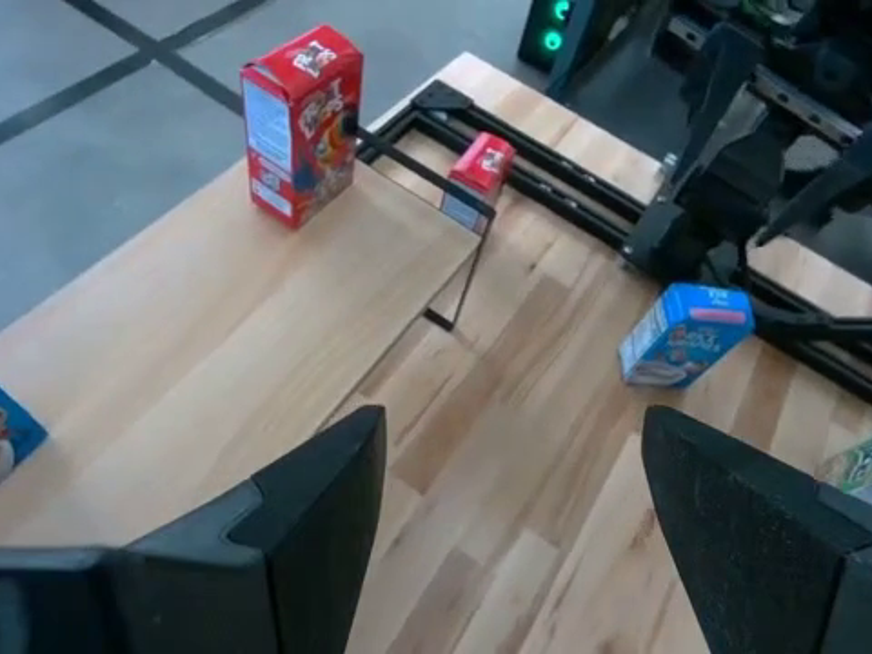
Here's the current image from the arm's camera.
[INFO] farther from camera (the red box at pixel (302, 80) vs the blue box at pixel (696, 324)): blue box
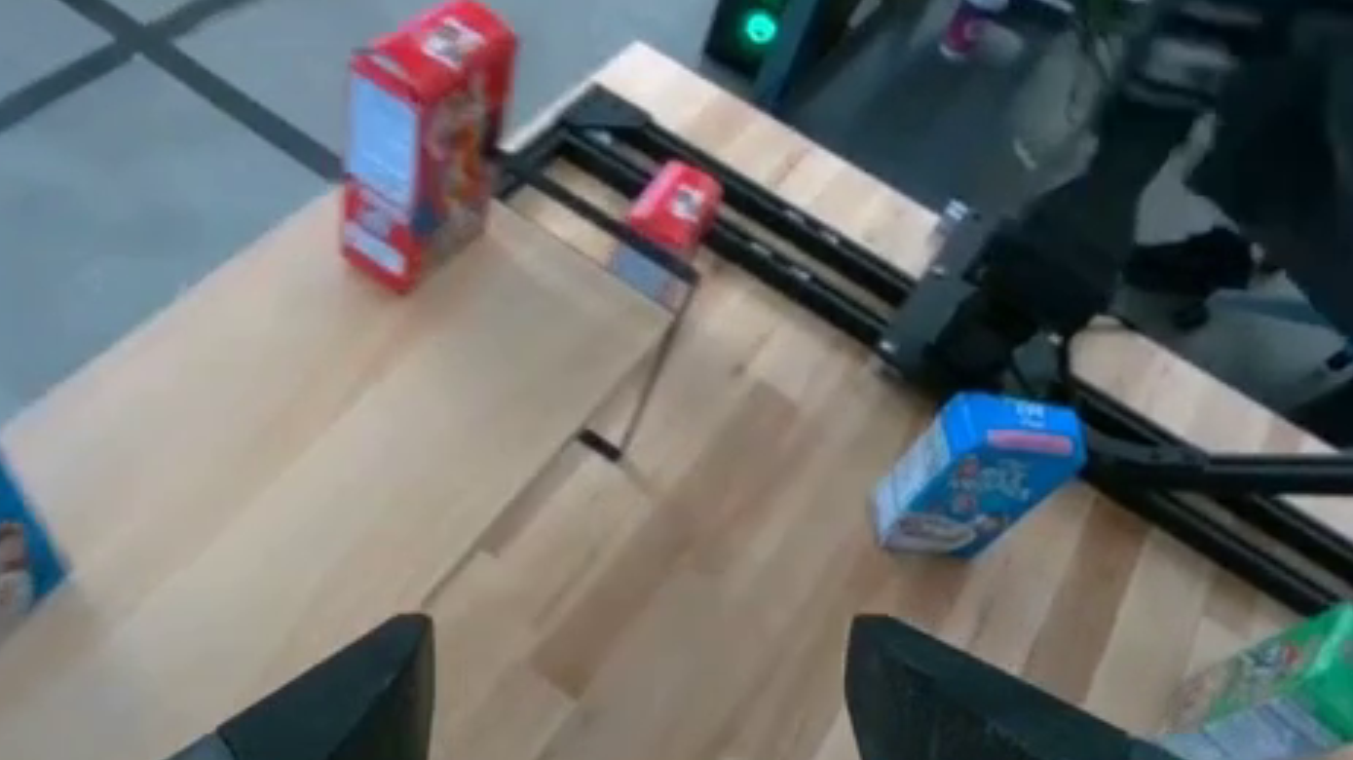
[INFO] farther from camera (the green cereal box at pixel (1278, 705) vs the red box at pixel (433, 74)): green cereal box
